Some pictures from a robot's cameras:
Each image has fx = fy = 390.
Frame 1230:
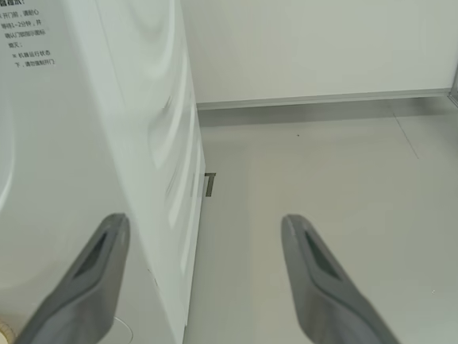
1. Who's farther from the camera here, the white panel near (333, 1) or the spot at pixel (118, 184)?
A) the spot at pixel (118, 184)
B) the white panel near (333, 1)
B) the white panel near (333, 1)
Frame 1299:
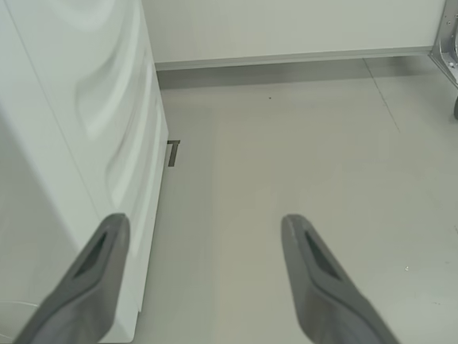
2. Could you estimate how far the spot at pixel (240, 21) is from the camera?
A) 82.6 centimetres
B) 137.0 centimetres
A) 82.6 centimetres
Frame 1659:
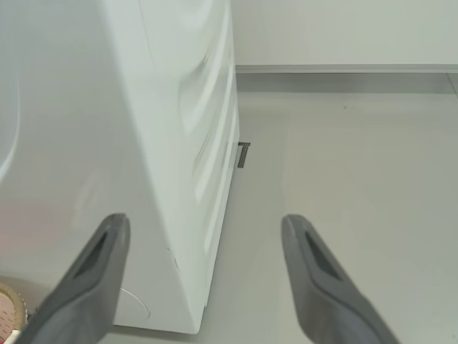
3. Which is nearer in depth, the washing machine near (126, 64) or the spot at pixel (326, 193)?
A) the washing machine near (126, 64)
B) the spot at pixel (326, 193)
A) the washing machine near (126, 64)
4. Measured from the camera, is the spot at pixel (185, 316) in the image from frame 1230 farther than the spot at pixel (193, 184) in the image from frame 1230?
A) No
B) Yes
A) No
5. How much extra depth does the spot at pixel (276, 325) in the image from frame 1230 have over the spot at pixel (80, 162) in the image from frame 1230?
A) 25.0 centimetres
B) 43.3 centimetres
A) 25.0 centimetres
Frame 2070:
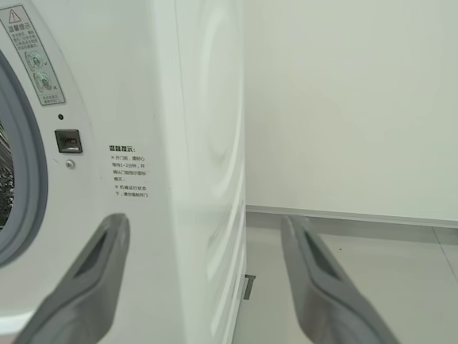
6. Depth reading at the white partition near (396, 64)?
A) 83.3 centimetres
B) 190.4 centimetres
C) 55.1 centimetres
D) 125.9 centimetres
A) 83.3 centimetres
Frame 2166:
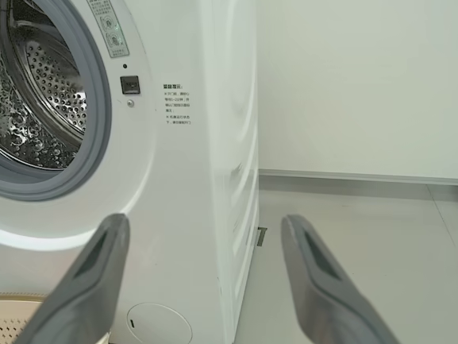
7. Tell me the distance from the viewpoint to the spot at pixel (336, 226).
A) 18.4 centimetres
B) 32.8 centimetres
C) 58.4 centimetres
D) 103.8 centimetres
D) 103.8 centimetres
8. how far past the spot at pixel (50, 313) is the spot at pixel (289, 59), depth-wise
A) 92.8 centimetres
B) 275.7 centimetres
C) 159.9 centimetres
A) 92.8 centimetres
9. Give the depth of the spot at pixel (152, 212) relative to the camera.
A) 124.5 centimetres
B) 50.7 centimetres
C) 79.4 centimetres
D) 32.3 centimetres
B) 50.7 centimetres
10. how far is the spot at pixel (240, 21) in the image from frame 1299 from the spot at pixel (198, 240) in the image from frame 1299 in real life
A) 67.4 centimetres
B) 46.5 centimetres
B) 46.5 centimetres
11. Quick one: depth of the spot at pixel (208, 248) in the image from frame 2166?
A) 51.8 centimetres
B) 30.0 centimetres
A) 51.8 centimetres
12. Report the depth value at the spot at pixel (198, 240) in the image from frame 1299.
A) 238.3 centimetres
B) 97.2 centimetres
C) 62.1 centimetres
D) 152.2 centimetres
C) 62.1 centimetres
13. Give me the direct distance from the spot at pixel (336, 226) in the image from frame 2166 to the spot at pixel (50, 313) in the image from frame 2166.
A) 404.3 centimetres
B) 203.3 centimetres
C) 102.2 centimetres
C) 102.2 centimetres
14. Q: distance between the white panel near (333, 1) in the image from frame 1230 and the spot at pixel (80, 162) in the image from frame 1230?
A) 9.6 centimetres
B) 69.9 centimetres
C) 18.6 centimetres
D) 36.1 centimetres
B) 69.9 centimetres
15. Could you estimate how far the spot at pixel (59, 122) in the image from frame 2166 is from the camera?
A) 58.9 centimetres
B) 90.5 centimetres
B) 90.5 centimetres
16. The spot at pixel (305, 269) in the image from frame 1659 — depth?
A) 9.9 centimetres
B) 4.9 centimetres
A) 9.9 centimetres
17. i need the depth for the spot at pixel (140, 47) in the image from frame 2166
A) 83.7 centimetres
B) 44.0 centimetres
B) 44.0 centimetres
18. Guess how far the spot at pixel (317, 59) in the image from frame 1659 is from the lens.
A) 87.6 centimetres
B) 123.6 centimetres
A) 87.6 centimetres
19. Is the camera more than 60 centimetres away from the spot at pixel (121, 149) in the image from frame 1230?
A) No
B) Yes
A) No
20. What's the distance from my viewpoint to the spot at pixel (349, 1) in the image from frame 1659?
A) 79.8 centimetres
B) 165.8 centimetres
A) 79.8 centimetres
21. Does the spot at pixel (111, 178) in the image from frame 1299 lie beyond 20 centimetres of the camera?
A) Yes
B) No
A) Yes
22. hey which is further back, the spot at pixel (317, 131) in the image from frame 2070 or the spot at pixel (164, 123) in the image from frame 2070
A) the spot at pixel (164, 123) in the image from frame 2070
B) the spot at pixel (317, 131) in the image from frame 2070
B) the spot at pixel (317, 131) in the image from frame 2070
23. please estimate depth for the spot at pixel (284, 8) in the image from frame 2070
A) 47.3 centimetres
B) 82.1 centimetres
B) 82.1 centimetres
